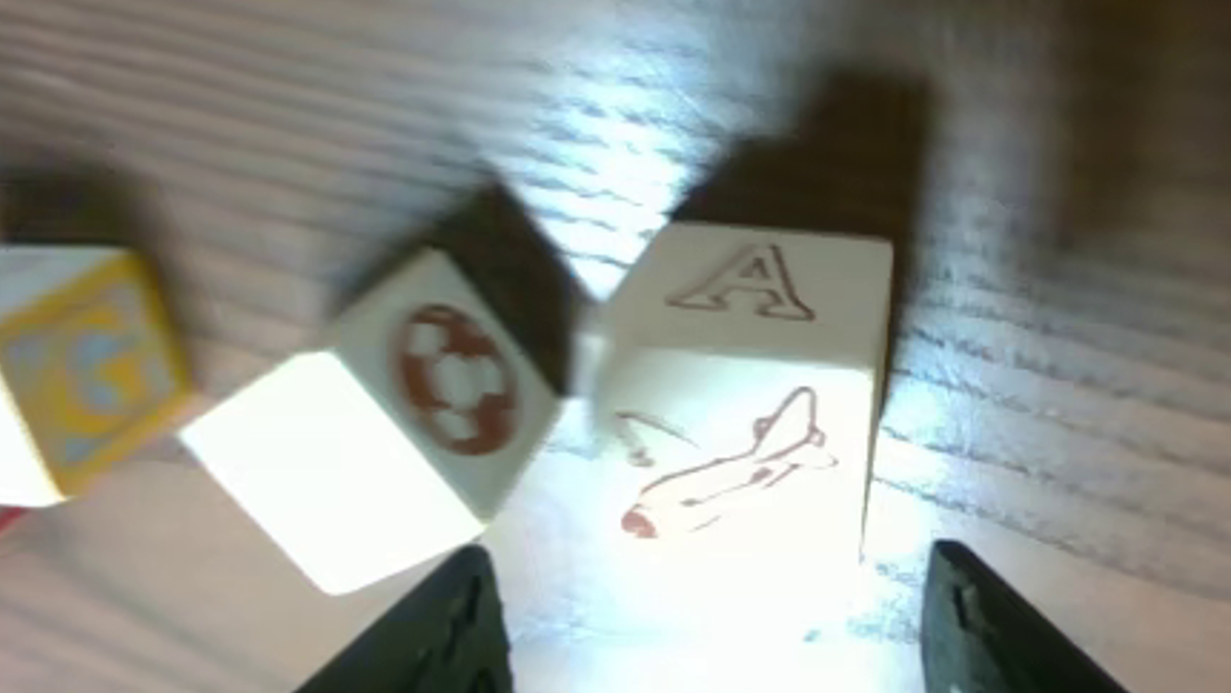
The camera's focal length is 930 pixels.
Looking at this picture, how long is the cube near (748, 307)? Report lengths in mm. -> approximately 42 mm
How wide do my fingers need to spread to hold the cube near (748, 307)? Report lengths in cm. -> approximately 2.9 cm
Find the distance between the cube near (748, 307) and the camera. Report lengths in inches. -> approximately 4.0 in
